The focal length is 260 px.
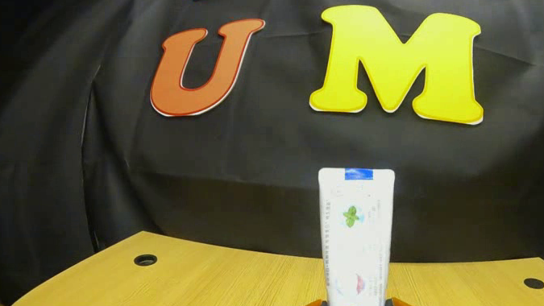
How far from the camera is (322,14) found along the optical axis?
1.603ft

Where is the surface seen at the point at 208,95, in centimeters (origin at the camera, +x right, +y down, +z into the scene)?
(-14.5, -14.4, 54.4)

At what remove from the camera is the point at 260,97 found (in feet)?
1.66

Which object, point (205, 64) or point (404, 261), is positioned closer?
point (404, 261)

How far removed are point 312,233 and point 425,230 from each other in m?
0.23

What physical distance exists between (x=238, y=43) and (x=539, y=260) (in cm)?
93.2

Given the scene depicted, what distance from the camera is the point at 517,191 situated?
33.3cm

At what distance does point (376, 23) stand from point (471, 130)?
317mm

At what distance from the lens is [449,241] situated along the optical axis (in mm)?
388

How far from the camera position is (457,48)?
1.284 feet

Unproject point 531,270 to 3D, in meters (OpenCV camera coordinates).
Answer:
(0.540, 0.270, 0.280)

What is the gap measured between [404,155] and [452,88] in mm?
183

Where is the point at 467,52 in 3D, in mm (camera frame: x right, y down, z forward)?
(365, -265, 383)

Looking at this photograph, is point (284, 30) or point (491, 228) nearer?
point (491, 228)

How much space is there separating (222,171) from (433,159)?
405mm

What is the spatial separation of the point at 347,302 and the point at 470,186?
42.8cm

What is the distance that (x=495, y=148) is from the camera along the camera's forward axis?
0.35m

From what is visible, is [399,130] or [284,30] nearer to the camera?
[399,130]

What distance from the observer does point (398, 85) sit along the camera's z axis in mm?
423

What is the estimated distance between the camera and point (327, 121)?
18.19 inches

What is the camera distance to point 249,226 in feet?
1.68
